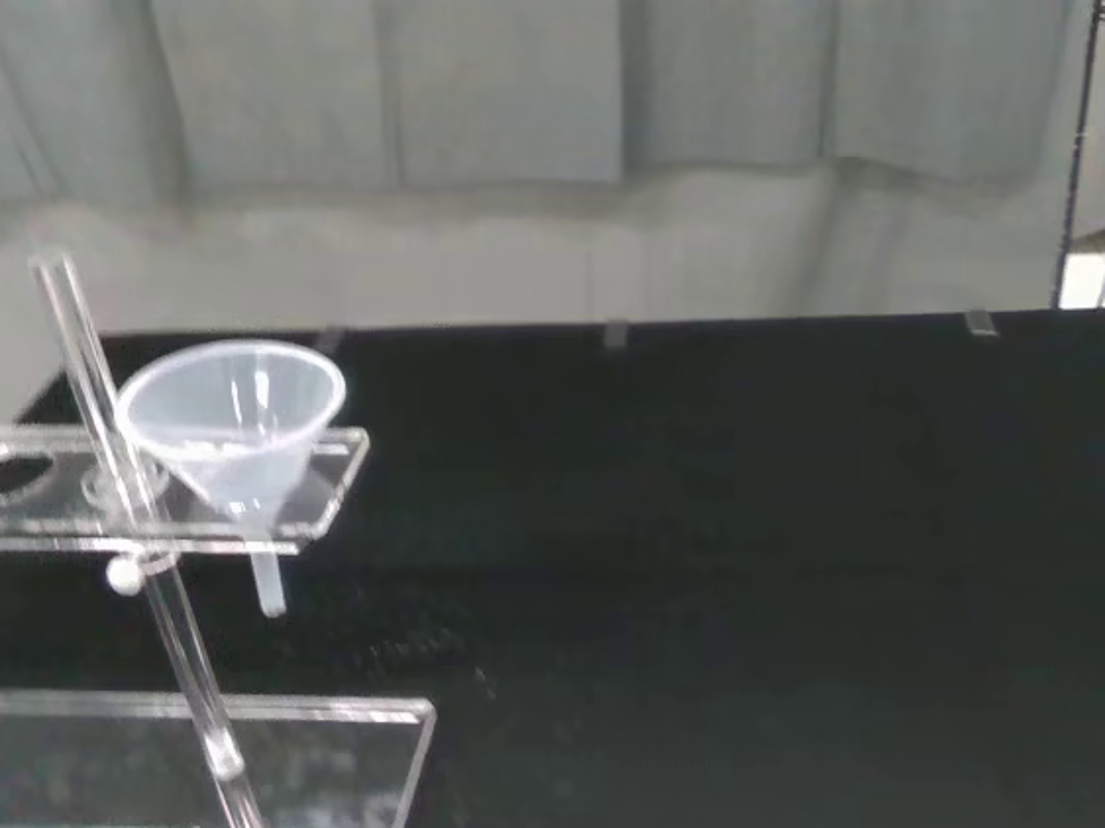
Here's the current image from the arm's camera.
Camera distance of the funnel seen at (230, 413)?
The estimated depth of the funnel seen at (230, 413) from the camera is 52.3 centimetres.

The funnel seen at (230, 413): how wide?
The real width of the funnel seen at (230, 413) is roughly 8.0 centimetres.

